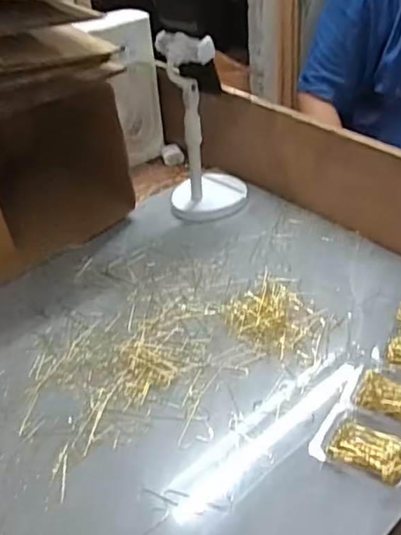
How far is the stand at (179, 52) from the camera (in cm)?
80.9
